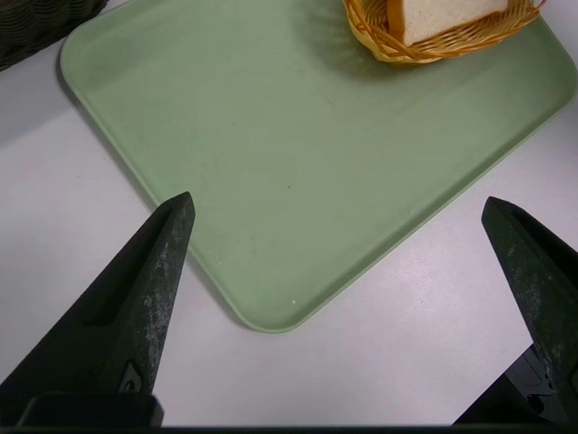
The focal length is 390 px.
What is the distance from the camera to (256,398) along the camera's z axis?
0.28m

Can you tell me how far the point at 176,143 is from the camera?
29.6cm

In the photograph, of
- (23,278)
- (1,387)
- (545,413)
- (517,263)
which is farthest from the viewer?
(545,413)

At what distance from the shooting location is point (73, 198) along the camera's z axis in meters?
0.28

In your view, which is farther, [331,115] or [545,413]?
[545,413]

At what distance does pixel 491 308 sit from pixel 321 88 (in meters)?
0.23

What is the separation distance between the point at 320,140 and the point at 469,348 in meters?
0.21

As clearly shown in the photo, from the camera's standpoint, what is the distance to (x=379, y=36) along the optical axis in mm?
279

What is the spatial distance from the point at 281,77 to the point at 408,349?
241 mm

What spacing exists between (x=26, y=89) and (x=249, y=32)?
17.1cm

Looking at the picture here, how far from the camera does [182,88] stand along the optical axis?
303 mm

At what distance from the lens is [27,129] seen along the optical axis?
0.28m

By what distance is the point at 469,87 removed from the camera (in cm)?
34.1

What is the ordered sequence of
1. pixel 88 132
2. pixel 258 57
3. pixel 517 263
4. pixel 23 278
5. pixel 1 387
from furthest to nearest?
1. pixel 258 57
2. pixel 88 132
3. pixel 23 278
4. pixel 517 263
5. pixel 1 387

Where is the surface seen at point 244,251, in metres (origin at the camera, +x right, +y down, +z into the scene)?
(-0.033, 0.025, 0.292)

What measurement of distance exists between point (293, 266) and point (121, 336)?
0.23 m

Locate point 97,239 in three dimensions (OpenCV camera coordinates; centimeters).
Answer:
(-13.5, 1.6, 28.1)

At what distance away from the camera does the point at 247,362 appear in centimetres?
28.3

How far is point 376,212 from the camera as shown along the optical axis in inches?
12.26

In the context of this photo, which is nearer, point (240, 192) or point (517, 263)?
point (517, 263)

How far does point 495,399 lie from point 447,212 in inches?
7.66

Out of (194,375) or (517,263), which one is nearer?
(517,263)

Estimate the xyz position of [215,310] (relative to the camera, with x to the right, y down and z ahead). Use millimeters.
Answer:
(-53, 68, 286)
